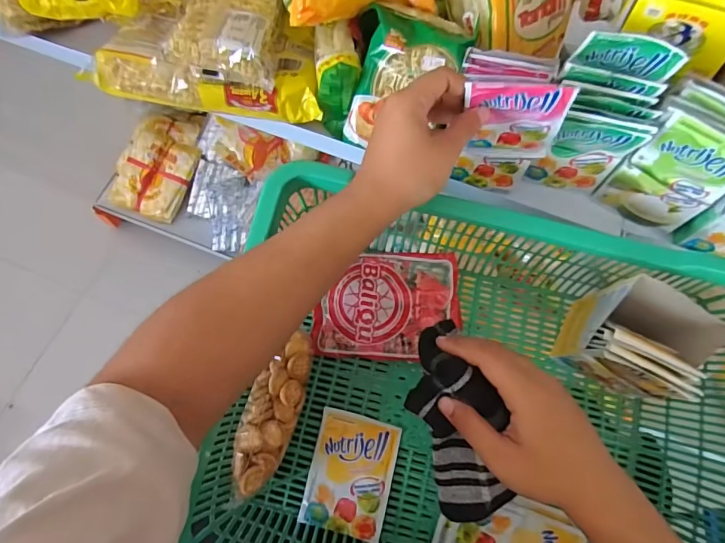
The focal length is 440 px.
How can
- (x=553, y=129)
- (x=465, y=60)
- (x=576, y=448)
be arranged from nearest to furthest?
(x=576, y=448)
(x=553, y=129)
(x=465, y=60)

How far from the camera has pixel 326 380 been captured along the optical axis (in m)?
0.45

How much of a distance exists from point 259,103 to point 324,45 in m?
0.09

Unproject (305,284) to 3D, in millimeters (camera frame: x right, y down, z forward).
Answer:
(-39, 9, 310)

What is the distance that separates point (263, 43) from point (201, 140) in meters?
0.54

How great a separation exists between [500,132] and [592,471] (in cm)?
26.9

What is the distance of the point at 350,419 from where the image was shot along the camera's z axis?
436 millimetres

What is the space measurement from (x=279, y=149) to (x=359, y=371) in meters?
0.57

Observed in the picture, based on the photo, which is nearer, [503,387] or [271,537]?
[503,387]

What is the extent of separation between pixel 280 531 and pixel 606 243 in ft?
1.27

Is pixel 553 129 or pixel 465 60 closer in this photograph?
pixel 553 129

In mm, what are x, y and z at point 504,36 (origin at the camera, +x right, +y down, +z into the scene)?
(136, -225, 425)

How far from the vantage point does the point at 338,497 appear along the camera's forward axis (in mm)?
416

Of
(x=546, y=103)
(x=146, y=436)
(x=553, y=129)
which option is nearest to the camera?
(x=146, y=436)

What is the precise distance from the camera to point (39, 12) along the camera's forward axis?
0.47 metres

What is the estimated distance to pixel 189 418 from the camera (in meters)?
0.28

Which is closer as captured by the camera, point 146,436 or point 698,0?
point 146,436

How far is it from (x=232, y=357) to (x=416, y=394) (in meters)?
0.14

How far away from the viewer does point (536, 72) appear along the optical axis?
397 mm

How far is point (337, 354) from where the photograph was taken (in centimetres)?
45.5

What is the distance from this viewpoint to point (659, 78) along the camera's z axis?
366 millimetres

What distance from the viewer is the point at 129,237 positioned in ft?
3.38

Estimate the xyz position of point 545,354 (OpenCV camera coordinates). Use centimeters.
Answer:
(19.2, 8.7, 46.5)
